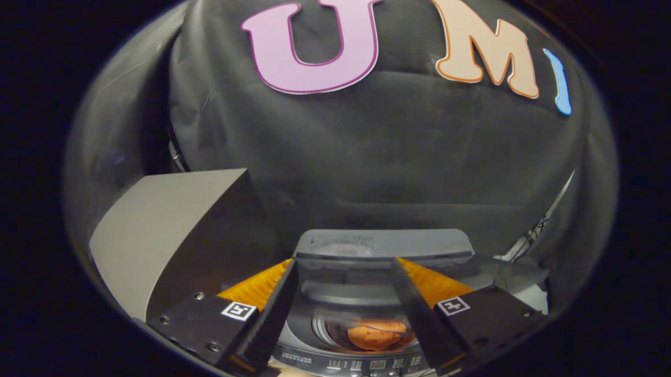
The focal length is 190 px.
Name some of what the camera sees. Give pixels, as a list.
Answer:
- lid [383, 244]
- small top-loading washing machine [376, 296]
- orange garment [376, 336]

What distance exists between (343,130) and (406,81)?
169 mm

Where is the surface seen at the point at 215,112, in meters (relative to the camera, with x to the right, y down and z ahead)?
(-0.318, -0.227, 0.385)

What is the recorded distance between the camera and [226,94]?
0.355m

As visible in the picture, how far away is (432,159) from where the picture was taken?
366 mm

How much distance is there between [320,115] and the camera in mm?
356

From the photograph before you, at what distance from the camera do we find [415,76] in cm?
25.8

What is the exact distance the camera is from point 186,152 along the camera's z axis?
0.450 metres

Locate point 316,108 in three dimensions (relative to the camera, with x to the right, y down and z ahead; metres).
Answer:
(-0.039, -0.183, 0.346)

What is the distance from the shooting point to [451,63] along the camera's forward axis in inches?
8.41

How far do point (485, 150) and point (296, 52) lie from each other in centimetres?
46.2

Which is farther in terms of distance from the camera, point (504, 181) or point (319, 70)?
point (504, 181)

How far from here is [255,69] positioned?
1.013 feet

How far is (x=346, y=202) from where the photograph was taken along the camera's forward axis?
491 mm

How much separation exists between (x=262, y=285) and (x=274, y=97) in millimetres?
392

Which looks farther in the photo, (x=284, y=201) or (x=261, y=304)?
(x=284, y=201)

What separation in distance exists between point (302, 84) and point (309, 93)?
25 millimetres

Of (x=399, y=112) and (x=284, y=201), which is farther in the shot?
(x=284, y=201)
